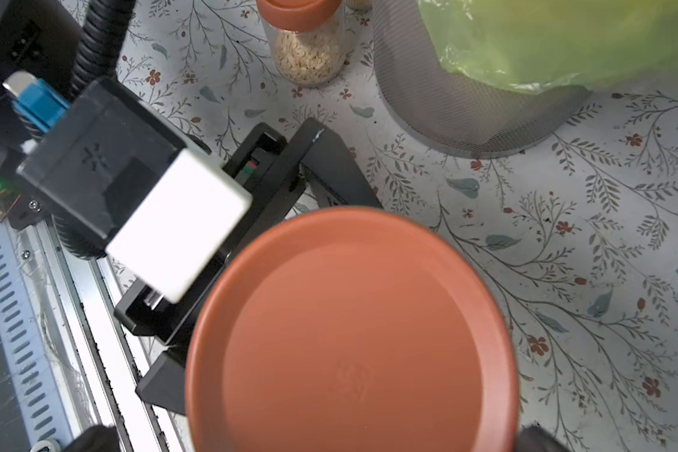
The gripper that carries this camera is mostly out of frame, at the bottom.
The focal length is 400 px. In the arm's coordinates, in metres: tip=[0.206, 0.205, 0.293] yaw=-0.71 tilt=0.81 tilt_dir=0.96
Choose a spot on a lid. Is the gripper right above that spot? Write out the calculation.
Lid: pixel (352, 390)
Where the gripper would land: (322, 448)
Error right in the image ≈ 0.007 m
Error up in the image ≈ 0.013 m
Image right, in the arm's axes = (cos(yaw), sin(yaw)) = (cos(-0.71), sin(-0.71)) = (0.758, -0.652)
Image up, in the arm's axes = (-sin(yaw), cos(yaw)) = (0.652, 0.758)
Move = error right × image right + error up × image up = 0.007 × (0.758, -0.652) + 0.013 × (0.652, 0.758) = (0.014, 0.005) m
New position = tip + move = (0.206, 0.205) + (0.014, 0.005) = (0.220, 0.210) m
Distance to move = √(0.014² + 0.005²) = 0.015 m
Lined up (within 0.02 m)? 0.015 < 0.02, so yes
